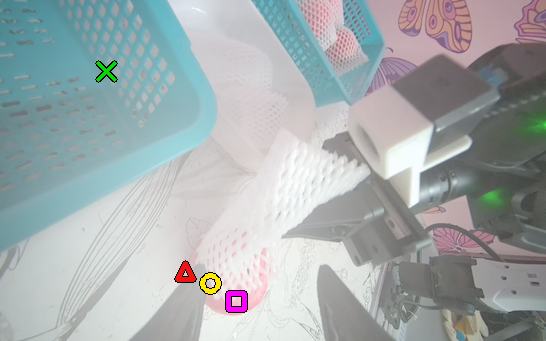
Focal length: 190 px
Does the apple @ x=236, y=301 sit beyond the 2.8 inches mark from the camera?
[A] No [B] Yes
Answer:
B
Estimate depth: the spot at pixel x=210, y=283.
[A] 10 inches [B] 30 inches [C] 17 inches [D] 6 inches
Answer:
D
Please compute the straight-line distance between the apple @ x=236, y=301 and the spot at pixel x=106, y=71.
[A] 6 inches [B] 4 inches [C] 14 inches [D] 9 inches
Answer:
D
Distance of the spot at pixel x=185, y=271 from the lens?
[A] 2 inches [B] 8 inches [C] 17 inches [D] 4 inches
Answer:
B
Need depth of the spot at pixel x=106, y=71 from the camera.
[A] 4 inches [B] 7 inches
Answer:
B
